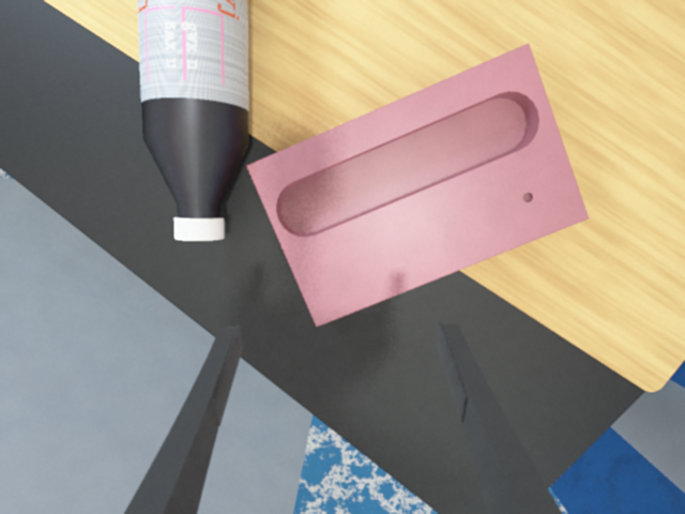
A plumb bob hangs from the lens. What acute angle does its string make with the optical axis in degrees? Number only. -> 8
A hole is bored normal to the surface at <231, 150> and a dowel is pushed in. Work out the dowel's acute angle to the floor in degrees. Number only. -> 24
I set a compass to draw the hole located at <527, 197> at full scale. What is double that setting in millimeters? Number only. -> 6
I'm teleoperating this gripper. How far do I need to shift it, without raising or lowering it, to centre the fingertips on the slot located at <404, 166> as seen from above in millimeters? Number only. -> 81
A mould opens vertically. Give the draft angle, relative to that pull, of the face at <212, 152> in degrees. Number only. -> 46
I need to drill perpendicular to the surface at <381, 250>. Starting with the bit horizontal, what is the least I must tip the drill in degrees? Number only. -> 90
